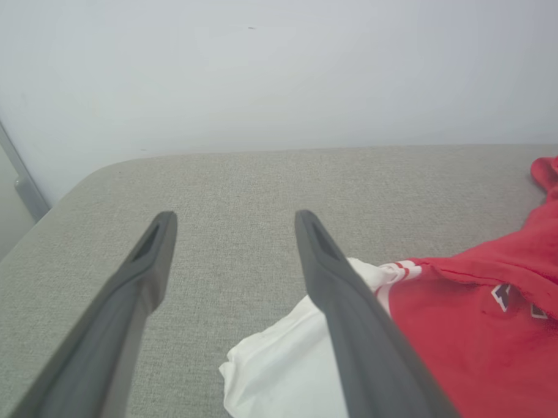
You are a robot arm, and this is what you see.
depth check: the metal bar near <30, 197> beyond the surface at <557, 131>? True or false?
True
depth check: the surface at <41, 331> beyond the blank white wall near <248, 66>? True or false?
False
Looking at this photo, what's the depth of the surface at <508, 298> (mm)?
236 millimeters or so.
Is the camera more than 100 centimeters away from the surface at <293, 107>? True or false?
False
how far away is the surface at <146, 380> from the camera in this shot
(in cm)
Depth: 20.9 centimeters.
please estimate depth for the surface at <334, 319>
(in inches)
The depth is 2.9 inches.
